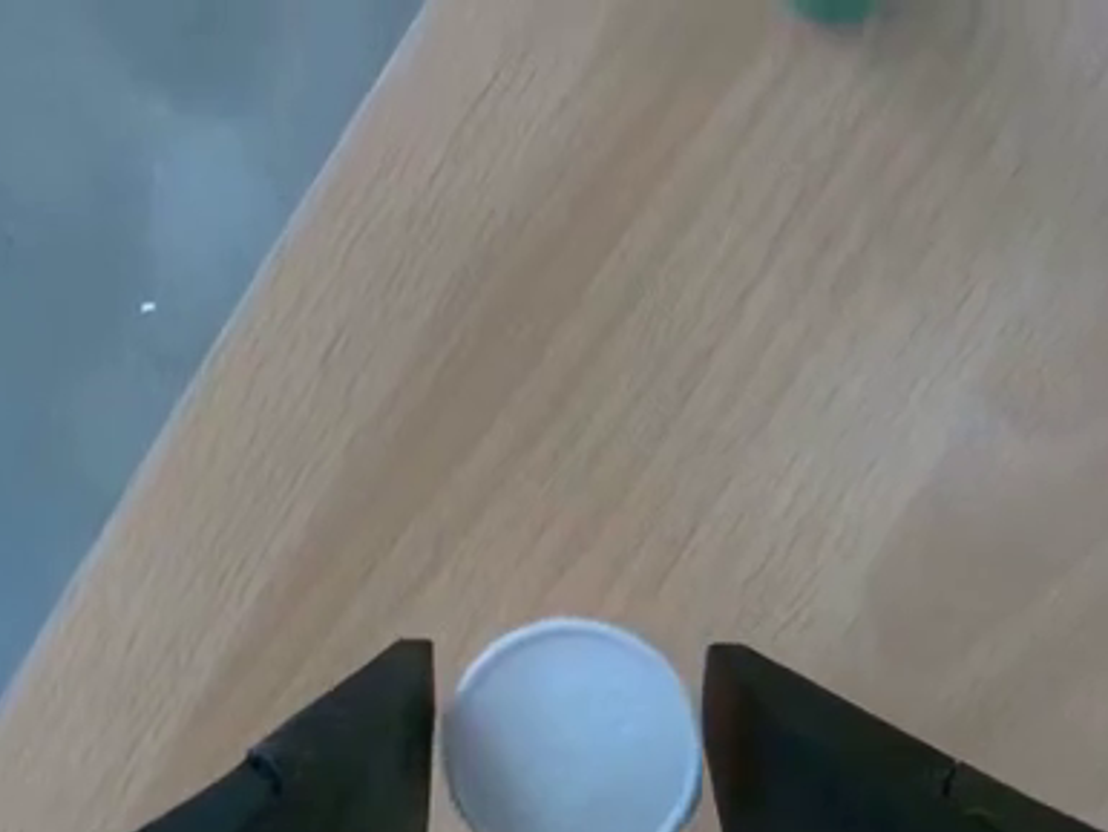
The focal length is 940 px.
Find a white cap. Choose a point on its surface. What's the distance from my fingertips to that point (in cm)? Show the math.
Where the fingertips would meet: pixel (587, 689), depth: about 11.0 cm
White cap: pixel (568, 718), depth: about 9.6 cm
Forward = object depth - fingertip depth = 9.6 - 11.0 = -1.4 cm
Right of the fingertips: about -0.3 cm
Down from the fingertips: about 0.1 cm
Total distance = sqrt(forward^2 + right^2 + down^2) = sqrt((-1.4)^2 + (-0.3)^2 + 0.1^2) = 1.4 cm
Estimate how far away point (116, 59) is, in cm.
115.8
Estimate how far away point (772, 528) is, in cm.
15.1
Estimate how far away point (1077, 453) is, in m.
0.146
